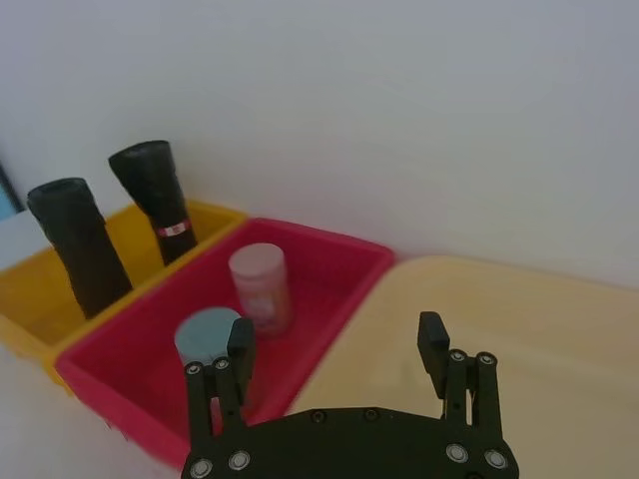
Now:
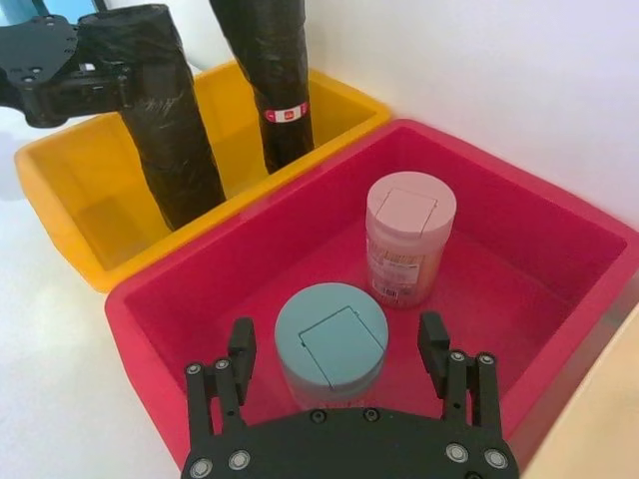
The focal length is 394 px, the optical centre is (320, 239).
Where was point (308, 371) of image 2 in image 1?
[197, 353]
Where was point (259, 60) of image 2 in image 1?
[148, 197]
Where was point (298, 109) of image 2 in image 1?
[182, 225]
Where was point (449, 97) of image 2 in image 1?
[277, 199]
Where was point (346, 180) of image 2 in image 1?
[222, 262]
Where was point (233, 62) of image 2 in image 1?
[131, 204]
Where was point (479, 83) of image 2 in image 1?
[289, 187]
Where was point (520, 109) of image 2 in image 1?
[314, 197]
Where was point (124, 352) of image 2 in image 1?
[74, 385]
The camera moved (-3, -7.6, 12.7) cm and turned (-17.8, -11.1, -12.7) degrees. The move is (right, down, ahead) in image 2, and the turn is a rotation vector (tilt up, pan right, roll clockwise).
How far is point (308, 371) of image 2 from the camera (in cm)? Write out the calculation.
Same point in image 1: (197, 353)
Lens distortion: small
Corrected for the turn = (197, 353) rotated by (17.8, 11.1, 12.7) degrees = (272, 207)
Disparity in y = 207 - 371 = -164 px
Pixels from centre = 207 - 239 = -32 px
Depth = (focal length × move down - pixels from centre × move ahead) / disparity = (394 × (-7.6) - (-32) × 12.7) / (-164) = (-2994.4 - (-406.4)) / (-164) = -2588 / (-164) = 15.8 cm
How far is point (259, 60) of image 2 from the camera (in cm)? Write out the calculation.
Same point in image 1: (148, 197)
Lens distortion: small
Corrected for the turn = (148, 197) rotated by (17.8, 11.1, 12.7) degrees = (248, 41)
Disparity in y = 41 - 60 = -19 px
Pixels from centre = 41 - 239 = -198 px
Depth = (focal length × move down - pixels from centre × move ahead) / disparity = (394 × (-7.6) - (-198) × 12.7) / (-19) = (-2994.4 - (-2514.6)) / (-19) = -479.8 / (-19) = 25.3 cm
